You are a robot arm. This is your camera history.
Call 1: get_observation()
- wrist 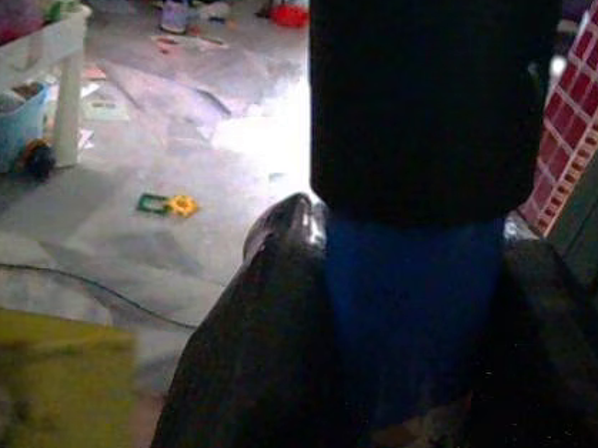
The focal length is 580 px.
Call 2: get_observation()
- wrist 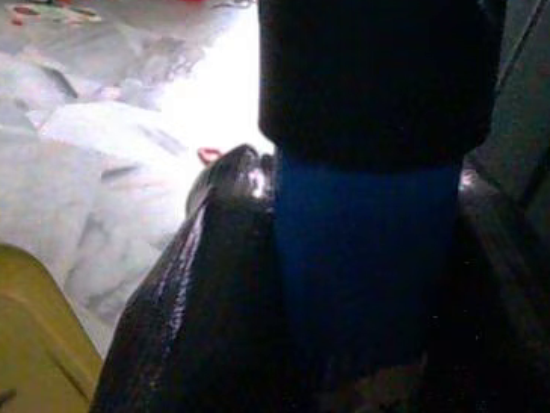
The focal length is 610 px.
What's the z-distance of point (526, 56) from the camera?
I'd say 16.3 inches.
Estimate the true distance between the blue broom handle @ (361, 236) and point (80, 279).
Approximately 43.0 inches.
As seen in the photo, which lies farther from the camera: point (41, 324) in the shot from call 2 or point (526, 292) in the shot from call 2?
Point (41, 324) in the shot from call 2 is deeper.
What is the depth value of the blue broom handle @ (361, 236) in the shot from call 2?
Roughly 2.5 inches from the viewpoint.
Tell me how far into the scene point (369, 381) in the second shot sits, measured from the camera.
3.0 inches.
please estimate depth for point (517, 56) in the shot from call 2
I'd estimate 16.3 inches.
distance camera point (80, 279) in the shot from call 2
Approximately 43.0 inches.
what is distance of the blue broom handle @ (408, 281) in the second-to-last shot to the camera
Its depth is about 2.5 inches.
